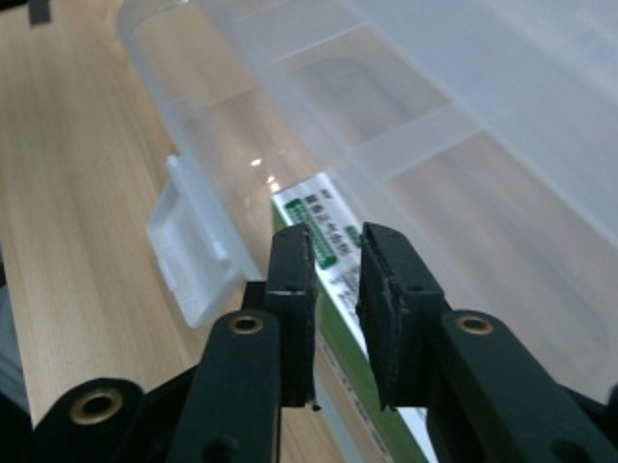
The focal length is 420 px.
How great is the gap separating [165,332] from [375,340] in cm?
19.9

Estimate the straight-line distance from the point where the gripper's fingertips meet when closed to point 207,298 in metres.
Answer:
0.104

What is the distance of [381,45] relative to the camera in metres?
0.385

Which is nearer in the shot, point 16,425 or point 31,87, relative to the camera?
point 16,425

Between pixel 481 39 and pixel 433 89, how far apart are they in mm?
85

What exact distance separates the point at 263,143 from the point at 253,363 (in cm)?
28.3

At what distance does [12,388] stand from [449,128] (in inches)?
15.01

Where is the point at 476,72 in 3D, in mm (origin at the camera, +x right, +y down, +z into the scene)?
(145, -139, 367)

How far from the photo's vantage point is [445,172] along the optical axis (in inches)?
12.37

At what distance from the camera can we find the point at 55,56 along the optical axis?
38.3 cm

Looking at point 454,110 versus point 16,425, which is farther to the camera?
point 454,110

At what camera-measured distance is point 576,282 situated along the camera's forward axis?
27.1cm

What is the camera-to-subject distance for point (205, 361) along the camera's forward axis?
6.2cm

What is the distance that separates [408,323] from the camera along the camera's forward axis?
7.6 centimetres

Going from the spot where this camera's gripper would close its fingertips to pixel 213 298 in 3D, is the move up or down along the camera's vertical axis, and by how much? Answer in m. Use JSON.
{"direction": "down", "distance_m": 0.023}

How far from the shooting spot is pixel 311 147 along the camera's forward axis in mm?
326

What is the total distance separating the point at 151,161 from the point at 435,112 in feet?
0.755

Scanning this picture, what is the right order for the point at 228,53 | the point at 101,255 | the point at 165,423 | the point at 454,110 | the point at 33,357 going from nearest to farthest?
the point at 165,423, the point at 33,357, the point at 101,255, the point at 454,110, the point at 228,53

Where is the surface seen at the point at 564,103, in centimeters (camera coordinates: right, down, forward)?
(21.1, -10.6, 34.9)

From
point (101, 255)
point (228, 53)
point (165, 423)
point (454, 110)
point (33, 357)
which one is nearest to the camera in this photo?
point (165, 423)

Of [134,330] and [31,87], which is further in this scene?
[31,87]

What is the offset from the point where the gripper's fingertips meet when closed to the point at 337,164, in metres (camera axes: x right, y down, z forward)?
(0.014, -0.059, 0.205)

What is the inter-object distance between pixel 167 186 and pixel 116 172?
12.4cm

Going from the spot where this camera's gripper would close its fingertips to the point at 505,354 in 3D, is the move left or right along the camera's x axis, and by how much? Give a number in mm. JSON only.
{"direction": "right", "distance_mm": 24}

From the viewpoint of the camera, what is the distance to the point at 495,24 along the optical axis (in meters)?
0.400

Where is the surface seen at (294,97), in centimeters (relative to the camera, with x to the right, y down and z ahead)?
(-1.2, -11.3, 35.3)

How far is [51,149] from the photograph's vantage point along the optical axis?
32.7 centimetres
